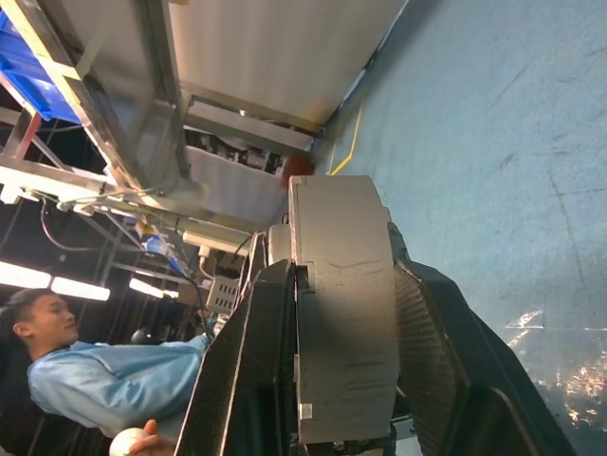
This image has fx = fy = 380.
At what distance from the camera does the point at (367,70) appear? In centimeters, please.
Maybe 79.5 centimeters.
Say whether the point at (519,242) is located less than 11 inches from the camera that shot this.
Yes
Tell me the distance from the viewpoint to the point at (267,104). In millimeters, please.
About 951 millimeters.
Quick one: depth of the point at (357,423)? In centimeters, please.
Somewhere near 9.7 centimeters.
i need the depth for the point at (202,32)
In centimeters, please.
80.4 centimeters.
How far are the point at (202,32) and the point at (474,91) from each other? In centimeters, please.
Around 68.4 centimeters.
